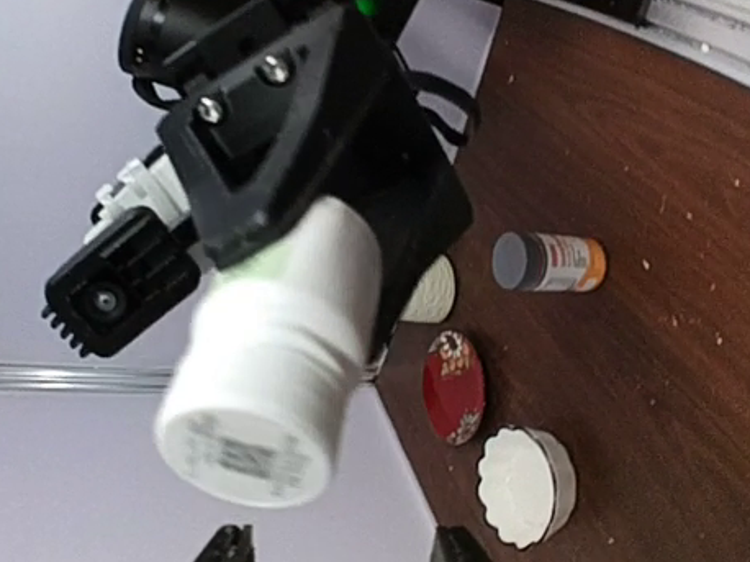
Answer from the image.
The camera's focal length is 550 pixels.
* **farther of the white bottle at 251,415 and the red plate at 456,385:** red plate
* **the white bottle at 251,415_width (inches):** 1.1
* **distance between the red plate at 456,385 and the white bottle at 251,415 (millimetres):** 708
